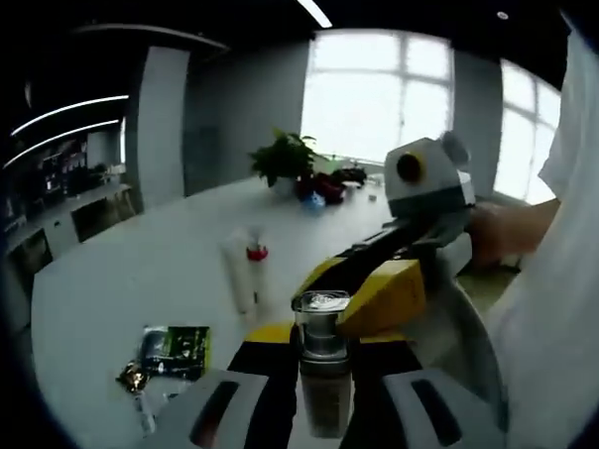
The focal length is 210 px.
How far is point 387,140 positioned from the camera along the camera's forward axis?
6.578 ft

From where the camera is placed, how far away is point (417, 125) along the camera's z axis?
179.9cm

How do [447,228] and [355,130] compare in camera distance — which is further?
[355,130]

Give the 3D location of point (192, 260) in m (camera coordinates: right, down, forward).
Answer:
(-0.309, 0.098, 0.543)

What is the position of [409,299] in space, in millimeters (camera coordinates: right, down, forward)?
(51, 36, 85)

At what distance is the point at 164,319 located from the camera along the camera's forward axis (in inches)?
13.12

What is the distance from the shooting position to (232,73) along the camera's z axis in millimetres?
2387

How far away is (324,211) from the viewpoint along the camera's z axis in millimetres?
963

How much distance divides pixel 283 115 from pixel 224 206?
1882 mm

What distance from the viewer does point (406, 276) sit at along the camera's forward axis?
3.37 inches

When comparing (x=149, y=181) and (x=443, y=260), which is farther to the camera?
(x=149, y=181)

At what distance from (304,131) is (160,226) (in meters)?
2.06

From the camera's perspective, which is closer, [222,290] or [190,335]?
[190,335]

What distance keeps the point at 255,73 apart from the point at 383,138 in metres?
1.91

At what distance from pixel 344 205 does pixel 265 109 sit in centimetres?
206.8

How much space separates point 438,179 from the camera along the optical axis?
0.444 feet

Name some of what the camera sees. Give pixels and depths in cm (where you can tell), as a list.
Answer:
- potted plant [286, 158]: 100.9 cm
- small bottle [320, 371]: 8.4 cm
- white table [129, 277]
- red-capped bottle [259, 269]: 35.8 cm
- white tube [237, 275]: 31.3 cm

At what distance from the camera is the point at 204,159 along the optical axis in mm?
2968
